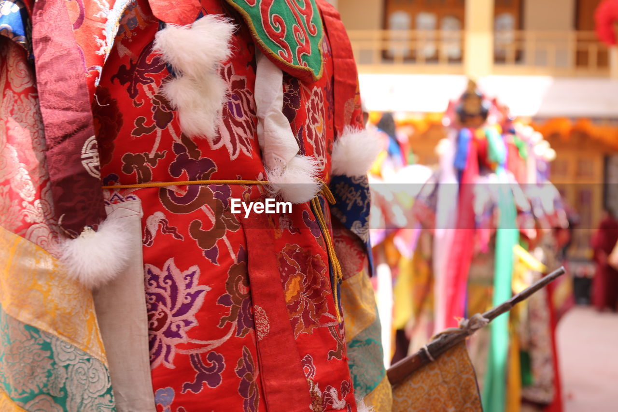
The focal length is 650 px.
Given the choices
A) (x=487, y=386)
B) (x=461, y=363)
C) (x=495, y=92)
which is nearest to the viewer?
(x=461, y=363)

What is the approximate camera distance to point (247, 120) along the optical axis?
2.82 feet

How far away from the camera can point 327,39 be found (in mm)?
1074

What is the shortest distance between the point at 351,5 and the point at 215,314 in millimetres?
11315

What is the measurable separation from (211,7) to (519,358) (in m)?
2.46

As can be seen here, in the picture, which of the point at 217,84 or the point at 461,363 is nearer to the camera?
the point at 217,84

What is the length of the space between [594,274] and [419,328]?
6.38m

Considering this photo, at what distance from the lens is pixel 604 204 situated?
10.1 m

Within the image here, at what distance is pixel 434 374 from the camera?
1.18 meters

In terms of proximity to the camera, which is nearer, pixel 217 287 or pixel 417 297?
pixel 217 287

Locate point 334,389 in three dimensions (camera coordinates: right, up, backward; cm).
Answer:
(3, -25, -87)

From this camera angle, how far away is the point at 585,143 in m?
9.84

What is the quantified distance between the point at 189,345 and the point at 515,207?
233 centimetres

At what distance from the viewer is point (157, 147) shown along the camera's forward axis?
0.79 m

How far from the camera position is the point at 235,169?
0.83 m

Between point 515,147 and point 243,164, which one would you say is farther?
point 515,147

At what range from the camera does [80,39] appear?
0.77 m

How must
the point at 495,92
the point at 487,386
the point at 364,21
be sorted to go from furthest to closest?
the point at 364,21 > the point at 495,92 > the point at 487,386

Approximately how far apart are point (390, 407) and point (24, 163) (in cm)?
70

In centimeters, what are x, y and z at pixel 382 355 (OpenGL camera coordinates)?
(12, -25, -109)

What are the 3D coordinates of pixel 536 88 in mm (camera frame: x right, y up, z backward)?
(3189, 1647, -9180)

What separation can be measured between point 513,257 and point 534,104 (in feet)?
22.7

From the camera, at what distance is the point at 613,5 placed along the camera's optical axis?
14.7ft
